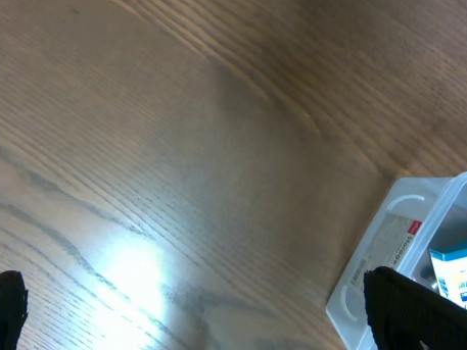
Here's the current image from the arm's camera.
Input: Find: distance between gripper tips and the container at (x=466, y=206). Measure in centimetres. Use a full sentence.
Output: From the end effector fingertips to the container it is 36 centimetres.
